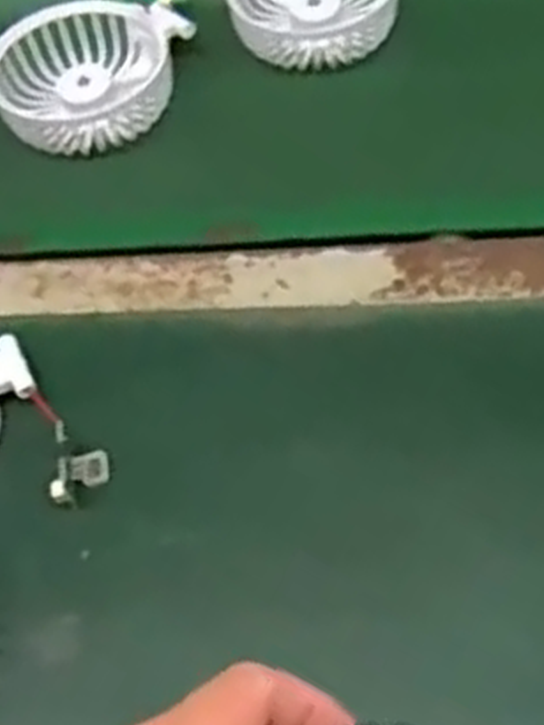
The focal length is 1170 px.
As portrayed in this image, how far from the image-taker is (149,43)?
62.3 cm

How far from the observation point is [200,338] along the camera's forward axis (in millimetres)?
513

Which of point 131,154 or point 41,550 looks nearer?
point 41,550

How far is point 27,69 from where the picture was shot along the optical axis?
62.2 centimetres

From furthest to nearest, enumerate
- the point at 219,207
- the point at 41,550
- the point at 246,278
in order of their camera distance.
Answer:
the point at 219,207, the point at 246,278, the point at 41,550

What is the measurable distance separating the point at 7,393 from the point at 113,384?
44 millimetres

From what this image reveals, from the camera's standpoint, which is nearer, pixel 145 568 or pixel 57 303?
pixel 145 568

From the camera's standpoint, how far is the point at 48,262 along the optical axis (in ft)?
1.818

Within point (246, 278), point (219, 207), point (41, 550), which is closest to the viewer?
point (41, 550)

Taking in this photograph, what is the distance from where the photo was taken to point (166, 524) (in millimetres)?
476

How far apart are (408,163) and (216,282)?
0.445 ft

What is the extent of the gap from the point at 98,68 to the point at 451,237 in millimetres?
217

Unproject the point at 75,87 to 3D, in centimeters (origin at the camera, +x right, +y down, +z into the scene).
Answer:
(-10.1, -14.2, 61.1)

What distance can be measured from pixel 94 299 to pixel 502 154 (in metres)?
0.227

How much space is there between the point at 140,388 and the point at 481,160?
227 millimetres

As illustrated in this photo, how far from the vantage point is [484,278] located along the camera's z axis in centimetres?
52.0

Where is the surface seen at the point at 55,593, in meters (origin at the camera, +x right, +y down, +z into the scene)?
(-0.082, 0.087, 0.456)

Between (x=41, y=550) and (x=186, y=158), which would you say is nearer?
(x=41, y=550)

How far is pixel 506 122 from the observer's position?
616 millimetres

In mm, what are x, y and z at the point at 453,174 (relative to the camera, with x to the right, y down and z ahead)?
(94, -98, 600)

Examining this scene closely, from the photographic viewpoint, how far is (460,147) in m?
0.609

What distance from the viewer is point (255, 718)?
33.8 centimetres

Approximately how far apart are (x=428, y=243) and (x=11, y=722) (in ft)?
0.885
